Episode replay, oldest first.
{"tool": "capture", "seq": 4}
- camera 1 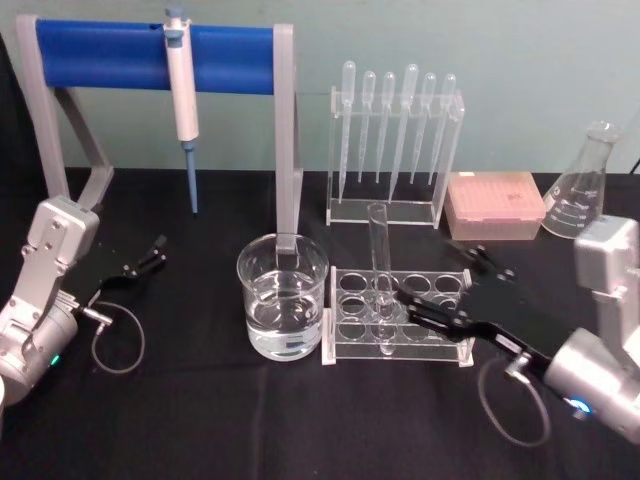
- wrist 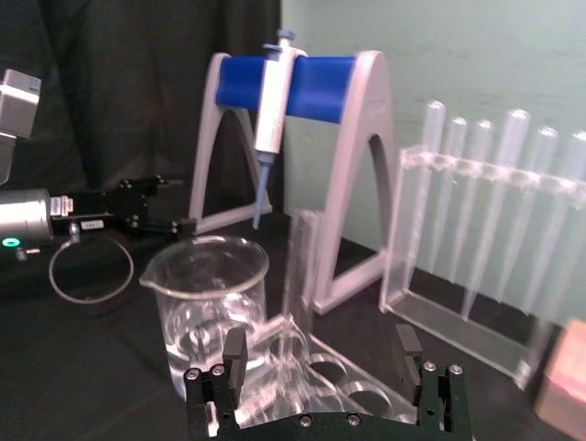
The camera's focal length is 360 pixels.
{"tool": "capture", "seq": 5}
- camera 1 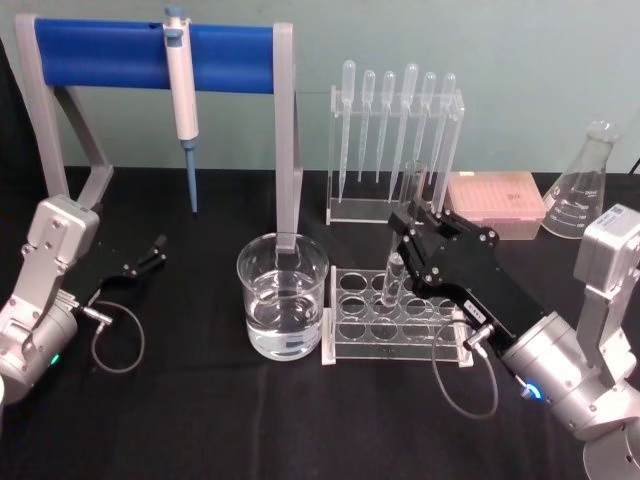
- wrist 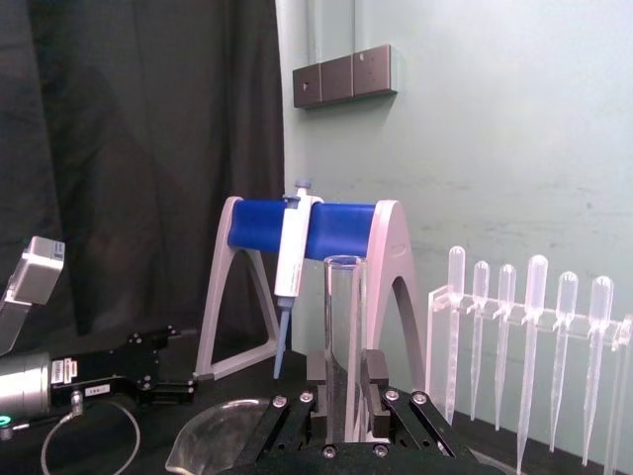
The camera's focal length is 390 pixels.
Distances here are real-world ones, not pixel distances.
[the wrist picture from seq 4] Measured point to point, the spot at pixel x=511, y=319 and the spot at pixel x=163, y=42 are 82.6 centimeters apart.
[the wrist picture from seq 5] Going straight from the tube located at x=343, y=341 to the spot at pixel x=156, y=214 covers 80.1 centimeters.
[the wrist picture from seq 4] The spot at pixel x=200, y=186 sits 60.1 centimeters from the camera.
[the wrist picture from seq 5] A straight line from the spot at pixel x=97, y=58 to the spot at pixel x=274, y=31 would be 40.0 centimeters long.
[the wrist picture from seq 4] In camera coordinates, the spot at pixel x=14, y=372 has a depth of 34.1 centimeters.
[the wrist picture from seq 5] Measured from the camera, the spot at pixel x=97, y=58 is 72.6 centimeters away.
